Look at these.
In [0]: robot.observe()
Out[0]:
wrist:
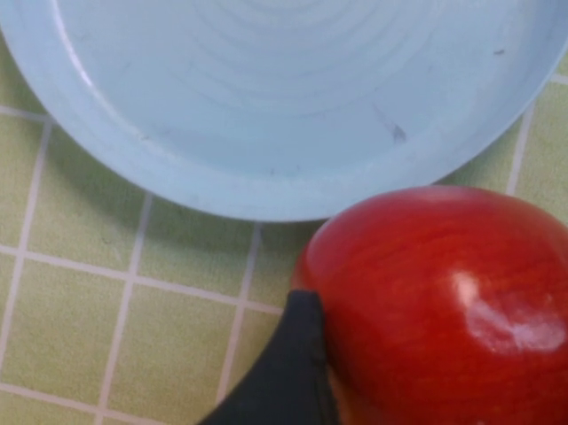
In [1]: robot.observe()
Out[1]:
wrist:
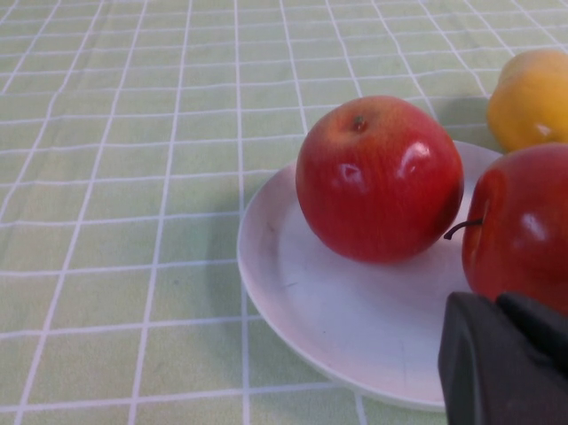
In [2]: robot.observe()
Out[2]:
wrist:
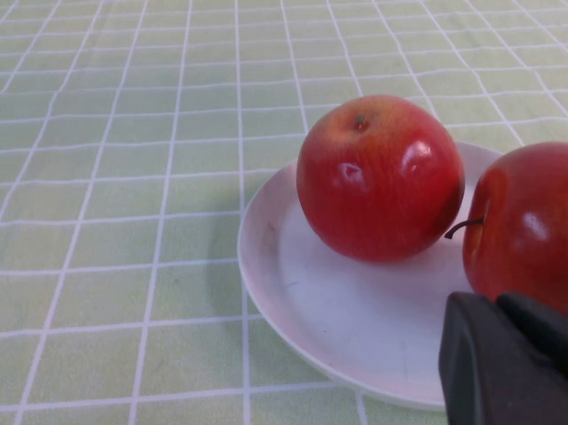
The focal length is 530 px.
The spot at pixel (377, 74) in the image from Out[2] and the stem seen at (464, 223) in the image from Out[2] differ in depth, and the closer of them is the stem seen at (464, 223) in the image from Out[2].
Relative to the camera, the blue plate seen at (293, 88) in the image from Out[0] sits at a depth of 0.18 m.
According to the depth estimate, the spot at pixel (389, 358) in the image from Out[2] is 0.24 m from the camera.
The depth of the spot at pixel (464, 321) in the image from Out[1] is 0.10 m.
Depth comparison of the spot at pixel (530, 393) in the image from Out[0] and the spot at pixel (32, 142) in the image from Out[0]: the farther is the spot at pixel (32, 142) in the image from Out[0].
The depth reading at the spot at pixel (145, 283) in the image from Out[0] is 0.19 m.
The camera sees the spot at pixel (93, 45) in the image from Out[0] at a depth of 0.19 m.
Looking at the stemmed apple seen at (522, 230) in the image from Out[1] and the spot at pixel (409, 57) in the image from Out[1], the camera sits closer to the stemmed apple seen at (522, 230) in the image from Out[1].
